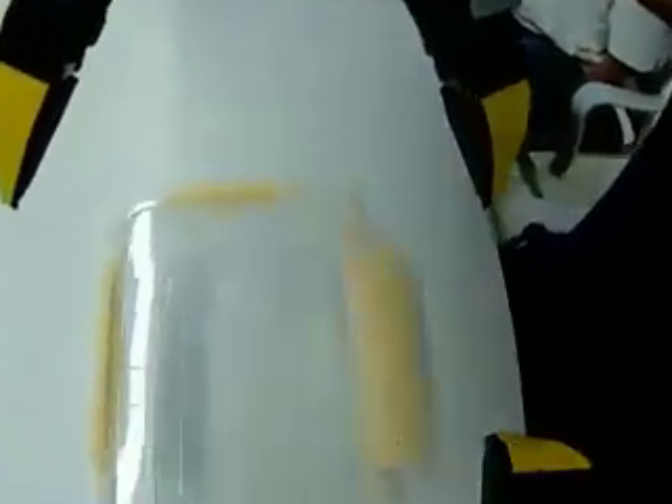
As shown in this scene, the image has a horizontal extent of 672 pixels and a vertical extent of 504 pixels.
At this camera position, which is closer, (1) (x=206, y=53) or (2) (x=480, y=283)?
(2) (x=480, y=283)

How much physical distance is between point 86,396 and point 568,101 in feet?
3.19

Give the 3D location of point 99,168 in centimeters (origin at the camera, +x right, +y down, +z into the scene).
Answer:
(-20.2, -7.4, 33.8)

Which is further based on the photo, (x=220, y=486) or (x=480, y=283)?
(x=480, y=283)

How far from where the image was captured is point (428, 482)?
26.3 centimetres

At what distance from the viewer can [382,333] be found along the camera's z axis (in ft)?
0.76

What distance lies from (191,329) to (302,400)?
3.57 inches

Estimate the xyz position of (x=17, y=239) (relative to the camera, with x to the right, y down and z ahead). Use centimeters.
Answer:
(-26.4, -1.0, 30.0)

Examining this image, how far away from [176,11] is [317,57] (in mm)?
188

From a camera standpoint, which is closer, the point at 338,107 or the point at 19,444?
the point at 19,444

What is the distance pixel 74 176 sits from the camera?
331 millimetres

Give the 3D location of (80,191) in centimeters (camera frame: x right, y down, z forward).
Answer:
(-21.4, -5.2, 32.6)

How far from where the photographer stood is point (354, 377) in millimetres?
289

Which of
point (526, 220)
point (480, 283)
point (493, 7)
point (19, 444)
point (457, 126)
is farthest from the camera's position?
point (526, 220)

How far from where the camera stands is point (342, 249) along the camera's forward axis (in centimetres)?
32.7

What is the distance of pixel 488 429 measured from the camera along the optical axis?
28.2 centimetres

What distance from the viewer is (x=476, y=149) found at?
0.469 ft

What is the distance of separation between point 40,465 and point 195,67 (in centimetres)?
38.5

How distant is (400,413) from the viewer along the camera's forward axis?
0.21m

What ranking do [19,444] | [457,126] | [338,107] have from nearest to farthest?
[457,126] → [19,444] → [338,107]

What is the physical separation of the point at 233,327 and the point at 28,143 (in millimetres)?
214

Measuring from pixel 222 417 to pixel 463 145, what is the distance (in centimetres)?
21.9

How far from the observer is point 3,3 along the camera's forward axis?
18.11 inches
